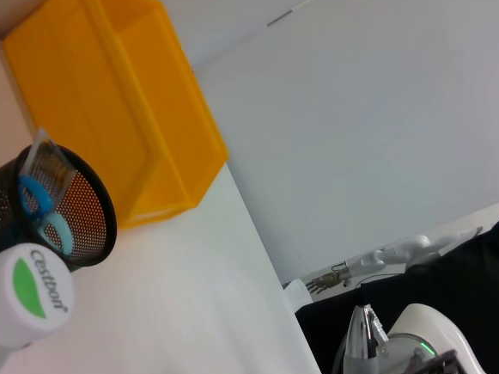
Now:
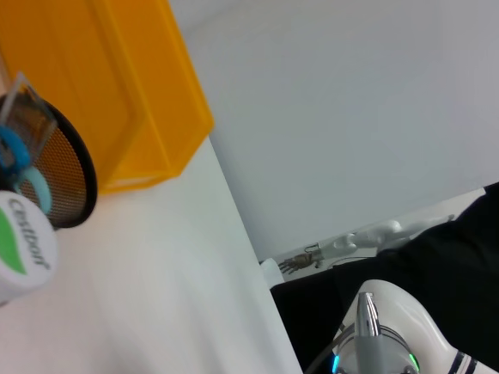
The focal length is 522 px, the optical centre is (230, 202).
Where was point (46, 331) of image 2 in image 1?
[75, 364]
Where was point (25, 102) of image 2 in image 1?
[47, 152]
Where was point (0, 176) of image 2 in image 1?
[26, 222]
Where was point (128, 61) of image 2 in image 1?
[142, 103]
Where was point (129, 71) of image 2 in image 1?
[143, 113]
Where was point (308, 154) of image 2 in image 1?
[325, 176]
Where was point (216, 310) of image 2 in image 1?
[241, 336]
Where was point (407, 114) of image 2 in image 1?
[422, 133]
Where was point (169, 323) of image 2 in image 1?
[194, 351]
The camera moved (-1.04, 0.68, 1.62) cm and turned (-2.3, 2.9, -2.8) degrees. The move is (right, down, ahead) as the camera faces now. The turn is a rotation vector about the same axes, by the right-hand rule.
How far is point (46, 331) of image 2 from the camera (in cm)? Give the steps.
In image 1: (75, 364)
Lens distortion: small
With the camera's turn undone = (75, 364) rotated by (2.3, -2.9, 2.8) degrees = (40, 335)
Shift in x = 40 - 46 = -6 px, too small to triangulate
Depth ≈ 39.9 cm
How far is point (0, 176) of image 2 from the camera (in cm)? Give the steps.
In image 1: (26, 222)
Lens distortion: small
With the camera's turn undone = (26, 222) rotated by (2.3, -2.9, 2.8) degrees = (-5, 190)
Shift in y = 190 - 176 = 14 px
Pixels from centre = 190 - 202 = -12 px
Depth = (focal length · move down - pixels from centre · move ahead) / shift = (522 · 0.68 - (-12) · 1.62) / 14 = (354.96 - (-19.44)) / 14 = 374.4 / 14 = 26.7 cm
